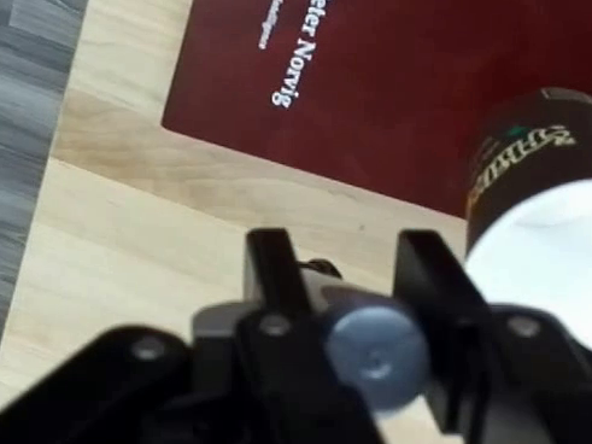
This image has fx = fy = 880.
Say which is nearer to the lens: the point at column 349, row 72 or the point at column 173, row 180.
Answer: The point at column 349, row 72.
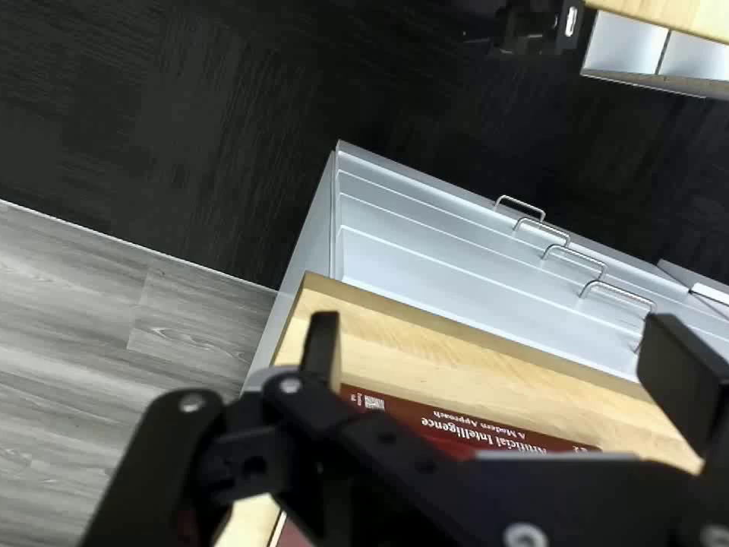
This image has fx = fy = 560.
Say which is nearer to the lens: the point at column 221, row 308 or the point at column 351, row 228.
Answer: The point at column 351, row 228.
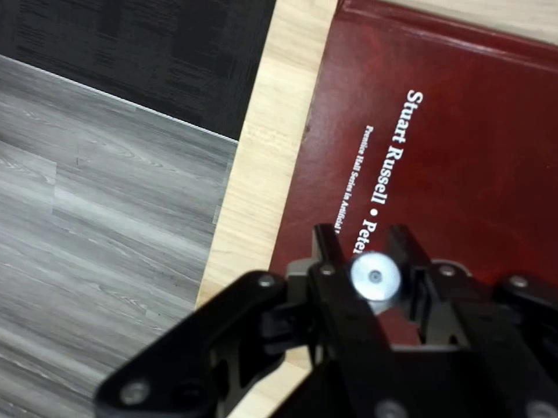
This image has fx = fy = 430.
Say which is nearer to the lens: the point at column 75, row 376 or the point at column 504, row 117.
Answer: The point at column 504, row 117.
